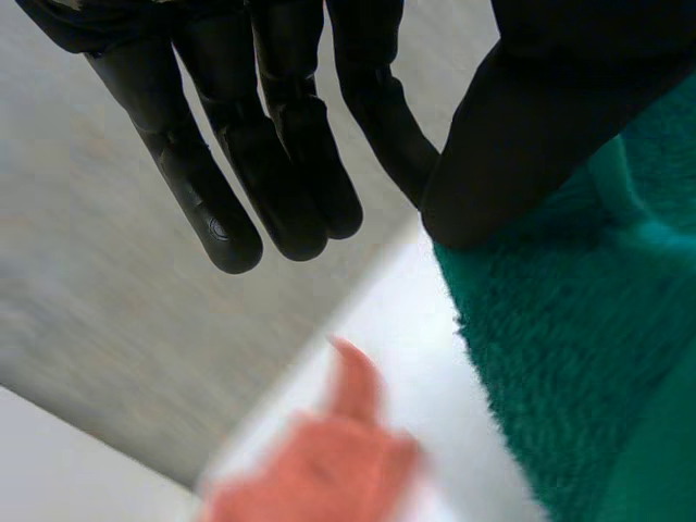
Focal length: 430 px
Measured from the camera, the surface at x=248, y=302 is 0.626 m away.
The surface at x=346, y=328 appears at a camera distance of 0.624 m.
The distance from the surface at x=248, y=302 to the surface at x=9, y=268 is 0.301 m.
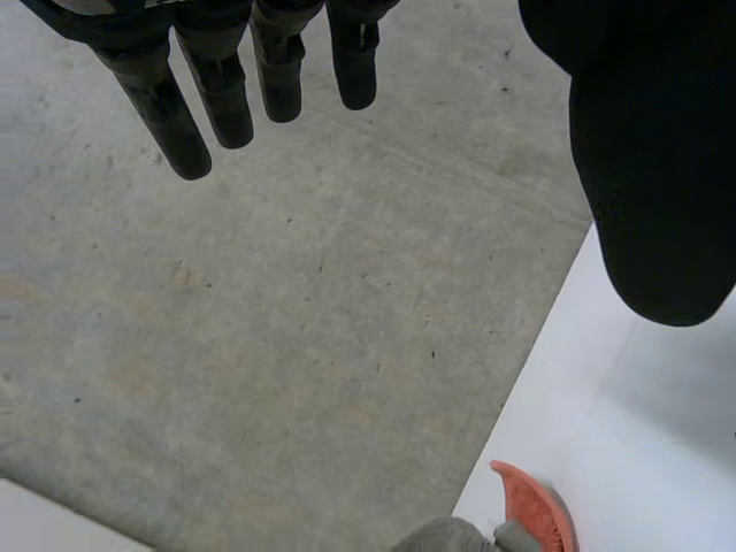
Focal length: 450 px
Measured from the camera, the surface at x=481, y=498 is 0.475 m away.
The surface at x=94, y=408 appears at a camera distance of 0.547 m.
The distance from the surface at x=20, y=301 to the surface at x=573, y=508 is 0.625 m.
